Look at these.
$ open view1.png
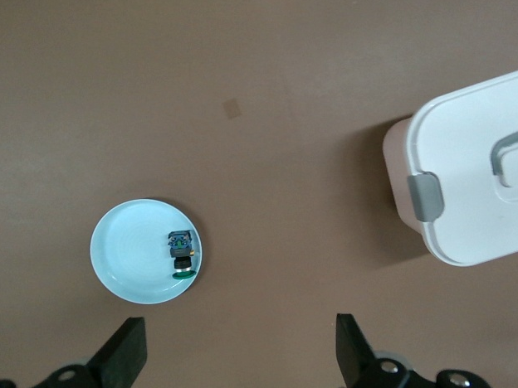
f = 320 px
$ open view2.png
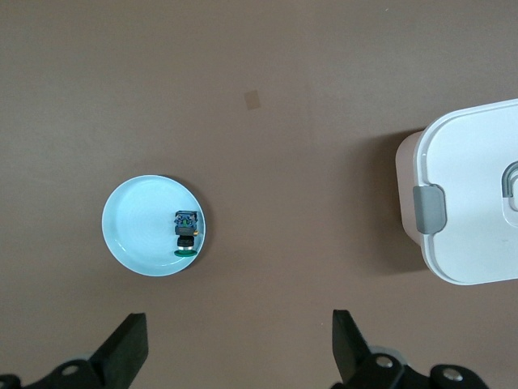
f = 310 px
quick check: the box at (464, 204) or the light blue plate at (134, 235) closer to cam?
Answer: The box
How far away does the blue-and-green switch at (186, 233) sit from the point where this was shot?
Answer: 54.0 centimeters
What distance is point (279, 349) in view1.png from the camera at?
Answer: 59.7 centimeters
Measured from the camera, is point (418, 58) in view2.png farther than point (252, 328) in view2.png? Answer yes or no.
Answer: No
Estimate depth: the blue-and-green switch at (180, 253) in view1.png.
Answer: 53.0 centimeters
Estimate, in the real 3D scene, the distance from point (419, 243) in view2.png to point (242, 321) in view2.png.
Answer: 34.8 centimeters
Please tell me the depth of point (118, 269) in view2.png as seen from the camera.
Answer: 58.5 centimeters
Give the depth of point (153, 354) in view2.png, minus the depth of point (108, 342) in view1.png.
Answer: 48.7 centimeters
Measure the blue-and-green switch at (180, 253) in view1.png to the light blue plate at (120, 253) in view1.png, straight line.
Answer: 11.4 centimeters
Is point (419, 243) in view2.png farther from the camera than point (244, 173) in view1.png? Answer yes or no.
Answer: No
